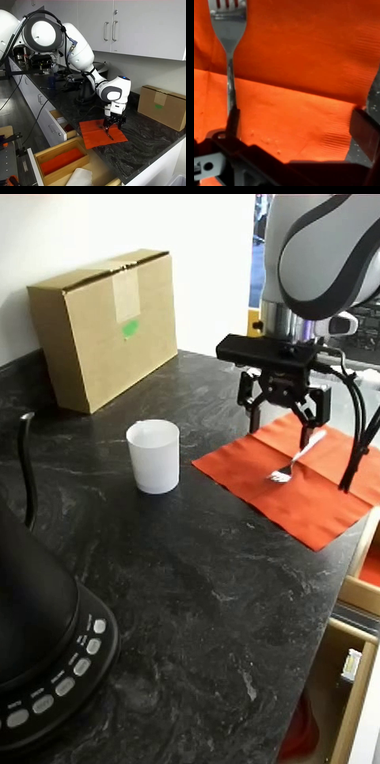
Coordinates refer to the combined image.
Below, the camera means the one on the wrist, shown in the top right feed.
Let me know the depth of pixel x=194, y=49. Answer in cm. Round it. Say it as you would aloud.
fourteen centimetres

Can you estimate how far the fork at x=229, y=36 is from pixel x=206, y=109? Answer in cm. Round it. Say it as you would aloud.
six centimetres

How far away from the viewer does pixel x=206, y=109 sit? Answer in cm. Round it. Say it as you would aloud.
sixteen centimetres

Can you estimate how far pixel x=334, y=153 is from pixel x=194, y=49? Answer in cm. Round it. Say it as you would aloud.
fourteen centimetres

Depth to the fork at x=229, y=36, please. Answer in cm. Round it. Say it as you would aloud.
fourteen centimetres

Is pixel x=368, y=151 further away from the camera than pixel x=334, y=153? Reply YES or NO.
NO

